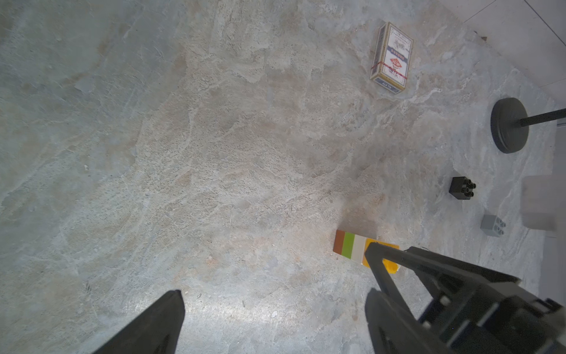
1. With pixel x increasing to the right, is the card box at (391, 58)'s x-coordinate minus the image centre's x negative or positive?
positive
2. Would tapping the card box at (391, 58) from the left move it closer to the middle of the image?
no
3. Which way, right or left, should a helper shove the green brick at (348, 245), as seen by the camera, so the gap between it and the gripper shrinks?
left
